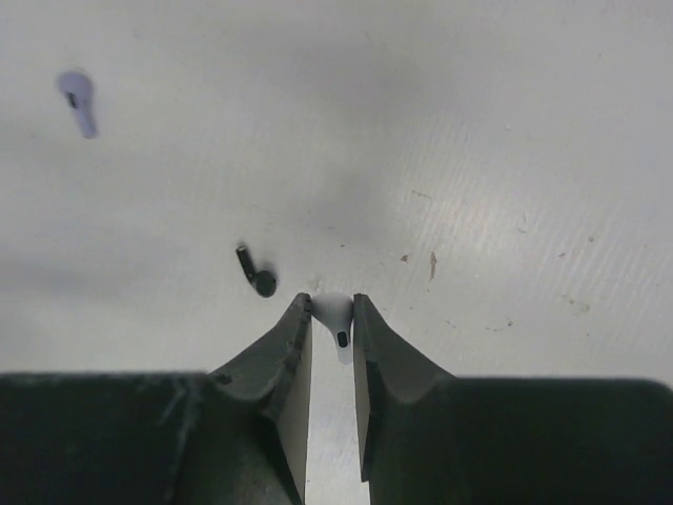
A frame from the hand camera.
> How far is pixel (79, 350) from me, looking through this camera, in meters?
0.257
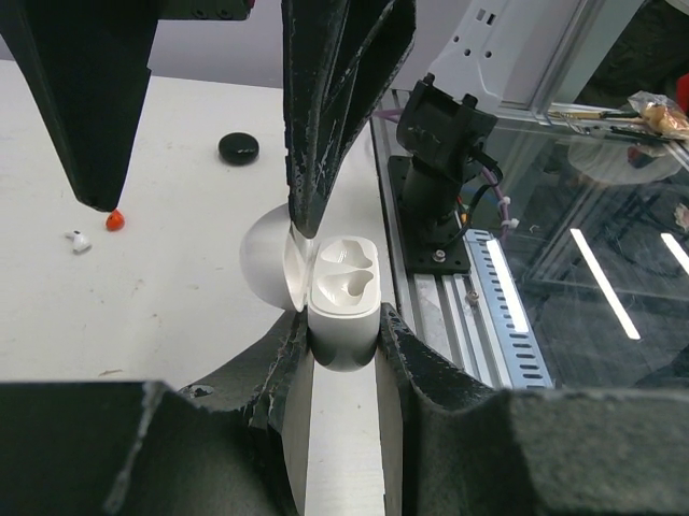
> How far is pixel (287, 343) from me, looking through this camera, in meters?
0.103
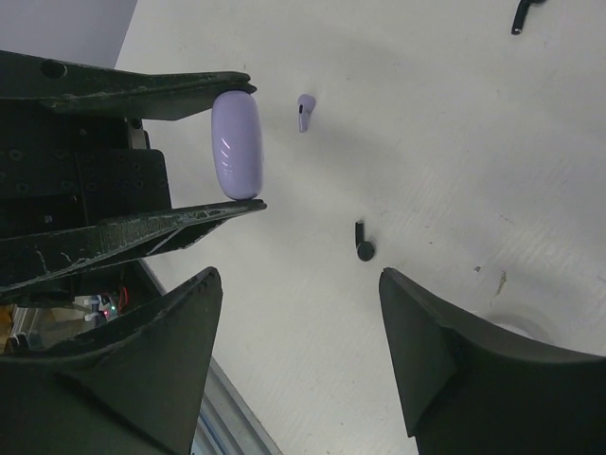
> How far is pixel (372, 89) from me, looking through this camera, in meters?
0.295
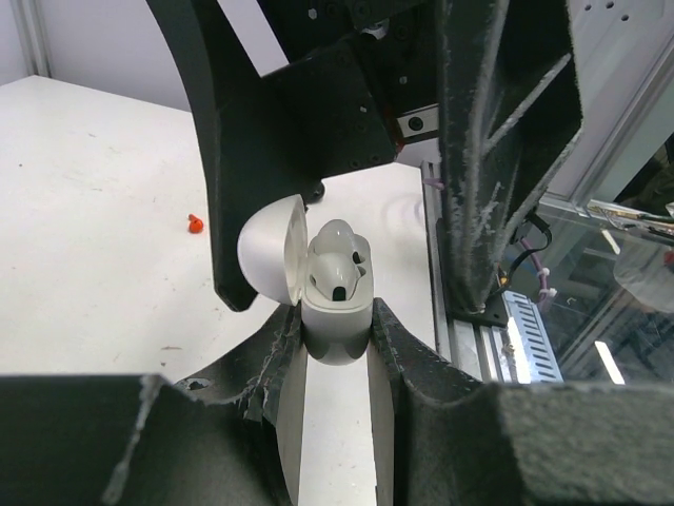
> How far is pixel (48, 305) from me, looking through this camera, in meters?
0.351
